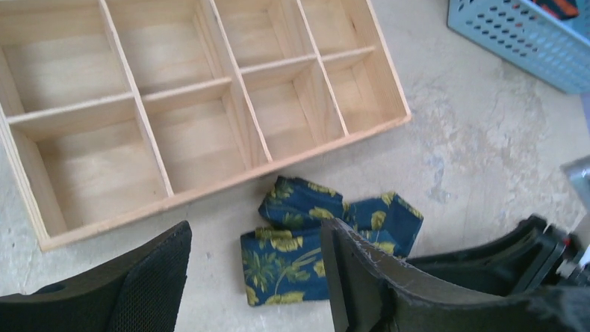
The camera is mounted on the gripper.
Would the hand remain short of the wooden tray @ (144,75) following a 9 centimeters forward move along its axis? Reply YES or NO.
YES
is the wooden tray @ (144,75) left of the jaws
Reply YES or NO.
YES
